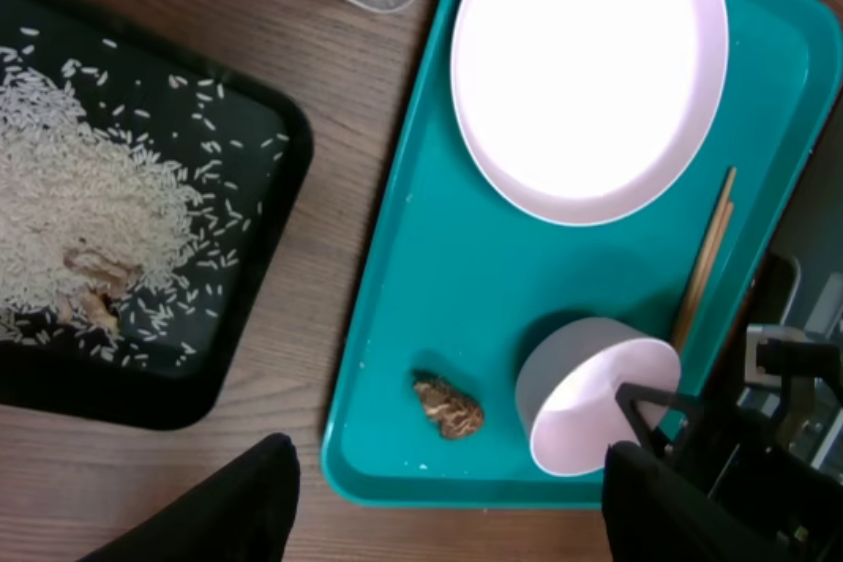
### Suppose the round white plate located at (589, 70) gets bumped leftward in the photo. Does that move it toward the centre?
yes

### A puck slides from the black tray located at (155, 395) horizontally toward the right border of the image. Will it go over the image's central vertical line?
yes

